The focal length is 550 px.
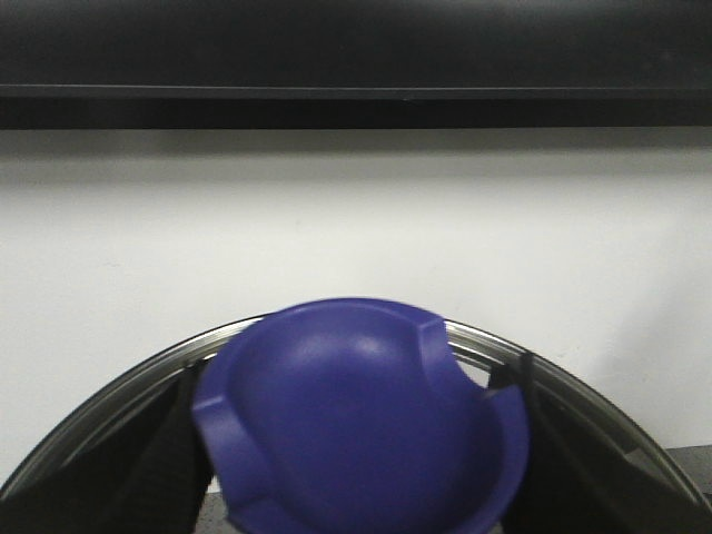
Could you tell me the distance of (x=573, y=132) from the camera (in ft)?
1.282

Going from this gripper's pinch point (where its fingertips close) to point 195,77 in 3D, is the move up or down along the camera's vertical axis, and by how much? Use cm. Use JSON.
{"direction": "up", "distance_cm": 12.1}

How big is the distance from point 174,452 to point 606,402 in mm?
127

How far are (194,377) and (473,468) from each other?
52 mm

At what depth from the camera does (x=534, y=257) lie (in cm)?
41.8

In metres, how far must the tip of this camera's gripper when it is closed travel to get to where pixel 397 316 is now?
0.020

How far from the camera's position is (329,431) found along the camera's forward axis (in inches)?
4.22

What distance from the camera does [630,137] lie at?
1.306ft

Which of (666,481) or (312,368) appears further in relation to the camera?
(666,481)

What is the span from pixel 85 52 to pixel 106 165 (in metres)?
0.088

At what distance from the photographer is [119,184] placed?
358 mm

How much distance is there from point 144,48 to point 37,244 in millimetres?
162

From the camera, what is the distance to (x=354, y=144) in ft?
1.219

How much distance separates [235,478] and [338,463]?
0.021 meters

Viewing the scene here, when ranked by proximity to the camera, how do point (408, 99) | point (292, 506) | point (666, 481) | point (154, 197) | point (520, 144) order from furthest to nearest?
point (520, 144) → point (154, 197) → point (408, 99) → point (666, 481) → point (292, 506)

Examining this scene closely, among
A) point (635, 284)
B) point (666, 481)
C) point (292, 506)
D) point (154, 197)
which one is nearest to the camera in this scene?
point (292, 506)

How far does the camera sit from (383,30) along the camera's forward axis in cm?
30.8

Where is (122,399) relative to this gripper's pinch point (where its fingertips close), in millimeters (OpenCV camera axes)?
(-68, 13, 46)

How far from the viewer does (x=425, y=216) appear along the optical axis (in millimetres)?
397

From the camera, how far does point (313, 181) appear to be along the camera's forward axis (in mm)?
376

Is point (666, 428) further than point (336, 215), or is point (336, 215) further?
point (666, 428)

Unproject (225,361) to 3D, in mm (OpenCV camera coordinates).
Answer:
(-26, 23, 107)

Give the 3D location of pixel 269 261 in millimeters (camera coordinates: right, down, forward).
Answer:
(-62, 12, 391)

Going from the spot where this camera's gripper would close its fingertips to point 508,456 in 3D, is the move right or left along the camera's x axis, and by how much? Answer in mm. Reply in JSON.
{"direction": "right", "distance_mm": 25}

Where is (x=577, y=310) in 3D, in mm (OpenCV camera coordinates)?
(175, 52, 437)

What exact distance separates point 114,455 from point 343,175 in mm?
313

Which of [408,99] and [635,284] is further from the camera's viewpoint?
[635,284]
